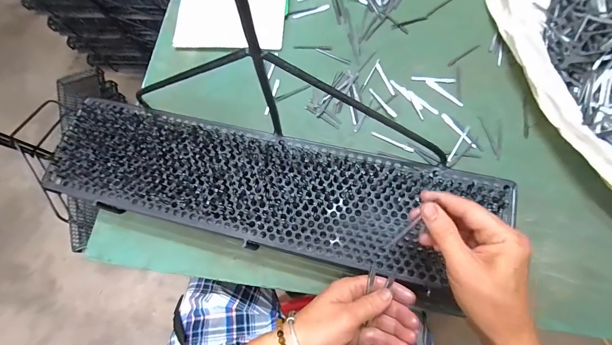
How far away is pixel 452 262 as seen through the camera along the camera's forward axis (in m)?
0.251

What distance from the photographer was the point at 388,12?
53.9cm

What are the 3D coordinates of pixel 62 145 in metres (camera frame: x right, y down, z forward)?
(-0.341, -0.038, 0.419)

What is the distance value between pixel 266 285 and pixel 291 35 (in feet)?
1.382

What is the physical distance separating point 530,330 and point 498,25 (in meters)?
0.470

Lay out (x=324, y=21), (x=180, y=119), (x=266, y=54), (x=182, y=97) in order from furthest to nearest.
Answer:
(x=324, y=21)
(x=182, y=97)
(x=180, y=119)
(x=266, y=54)

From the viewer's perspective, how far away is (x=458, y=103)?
0.473m

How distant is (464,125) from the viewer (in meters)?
0.459

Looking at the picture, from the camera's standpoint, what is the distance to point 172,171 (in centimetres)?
39.2

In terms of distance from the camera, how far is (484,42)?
49.9 cm

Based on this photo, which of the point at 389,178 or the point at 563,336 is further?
the point at 563,336

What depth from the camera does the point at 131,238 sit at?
0.438m

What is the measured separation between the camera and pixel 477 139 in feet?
1.481

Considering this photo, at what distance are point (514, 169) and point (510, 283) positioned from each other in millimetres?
274

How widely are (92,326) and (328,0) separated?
3.987ft

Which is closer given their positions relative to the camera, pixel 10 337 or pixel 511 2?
pixel 511 2

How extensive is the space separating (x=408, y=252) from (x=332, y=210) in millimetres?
100

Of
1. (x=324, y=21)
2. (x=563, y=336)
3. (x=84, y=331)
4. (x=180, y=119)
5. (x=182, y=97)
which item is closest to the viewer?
(x=180, y=119)

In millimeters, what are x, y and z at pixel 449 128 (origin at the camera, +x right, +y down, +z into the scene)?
(219, -67, 458)

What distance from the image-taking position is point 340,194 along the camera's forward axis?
1.208 feet

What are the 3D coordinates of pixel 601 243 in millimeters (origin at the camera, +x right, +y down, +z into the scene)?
(393, 95, 397)

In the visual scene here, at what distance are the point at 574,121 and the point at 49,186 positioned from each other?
28.32 inches

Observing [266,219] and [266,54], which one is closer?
[266,54]
